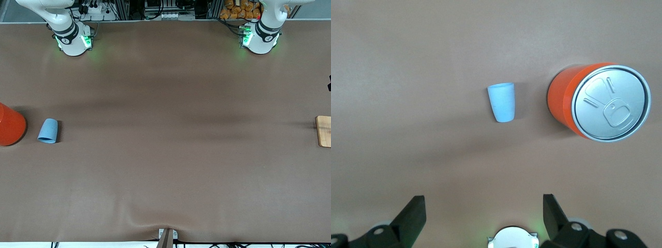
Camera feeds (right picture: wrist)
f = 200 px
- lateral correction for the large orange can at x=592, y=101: right
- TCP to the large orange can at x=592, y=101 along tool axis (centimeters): 26.5
